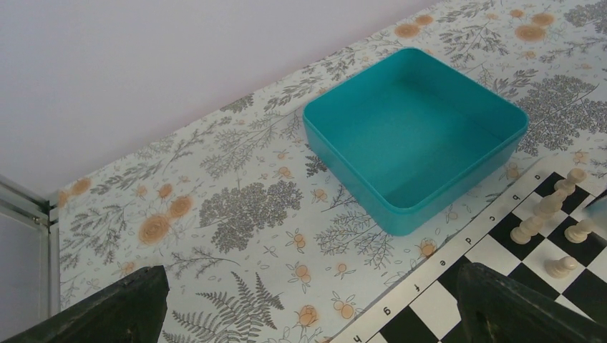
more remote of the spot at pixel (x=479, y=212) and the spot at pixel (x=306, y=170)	The spot at pixel (x=306, y=170).
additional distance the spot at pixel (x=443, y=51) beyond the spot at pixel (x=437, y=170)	11 cm.
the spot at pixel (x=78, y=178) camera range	47 cm.
